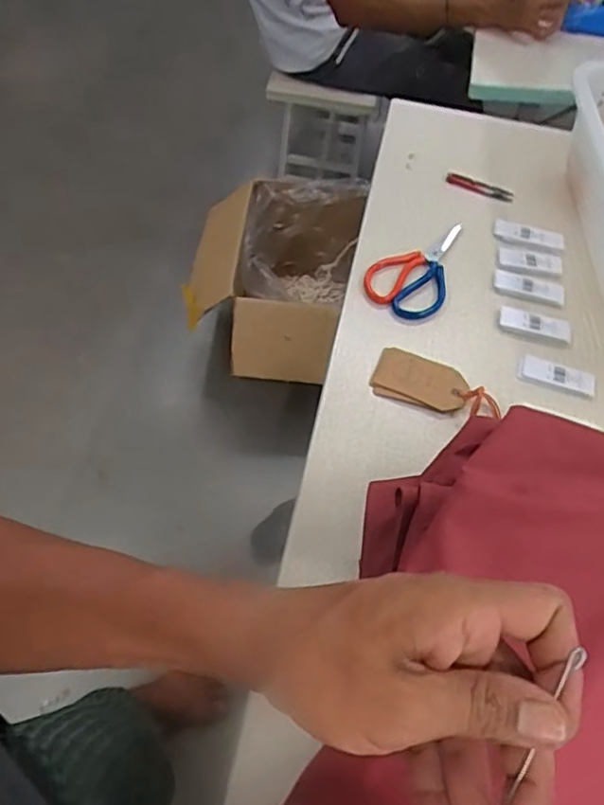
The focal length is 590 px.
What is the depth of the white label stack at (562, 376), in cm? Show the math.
Endpoints: (520, 365), (595, 388)
True size ≈ 9.1 cm
Size in the image = √((595 - 520)² + (388 - 365)²) = 78 px
Depth = focal length · true size / size in the image = 590 · 9.1 / 78 = 68.8 cm
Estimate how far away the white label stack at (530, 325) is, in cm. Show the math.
Endpoints: (498, 316), (571, 334)
True size ≈ 9.2 cm
Size in the image = √((571 - 498)² + (334 - 316)²) = 75 px
Depth = focal length · true size / size in the image = 590 · 9.2 / 75 = 72.4 cm
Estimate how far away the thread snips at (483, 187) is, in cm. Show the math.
Endpoints: (446, 176), (513, 199)
True size ≈ 10.3 cm
Size in the image = √((513 - 446)² + (199 - 176)²) = 71 px
Depth = focal length · true size / size in the image = 590 · 10.3 / 71 = 85.6 cm
